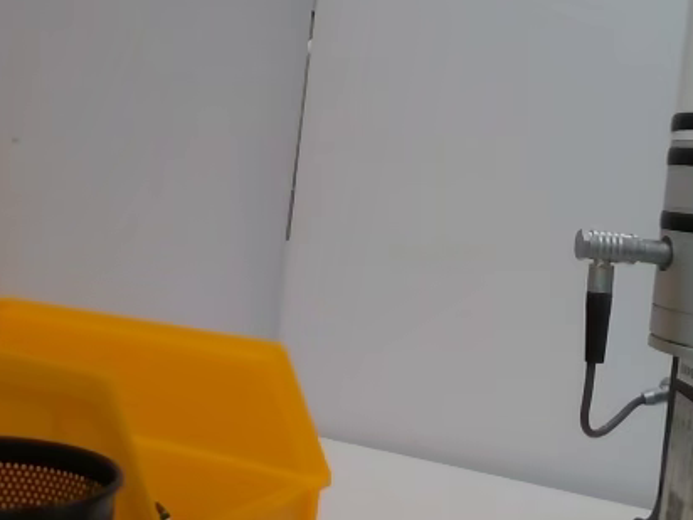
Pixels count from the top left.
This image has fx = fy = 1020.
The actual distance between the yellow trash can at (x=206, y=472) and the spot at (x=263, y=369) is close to 6.0 centimeters.
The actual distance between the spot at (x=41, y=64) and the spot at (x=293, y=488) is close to 28.5 centimeters.
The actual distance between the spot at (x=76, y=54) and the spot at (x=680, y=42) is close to 43.0 centimeters.
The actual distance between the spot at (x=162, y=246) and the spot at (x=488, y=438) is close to 29.7 centimeters.
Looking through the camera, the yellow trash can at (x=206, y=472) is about 52.0 centimeters away.
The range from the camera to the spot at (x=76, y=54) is 61.5 centimeters.
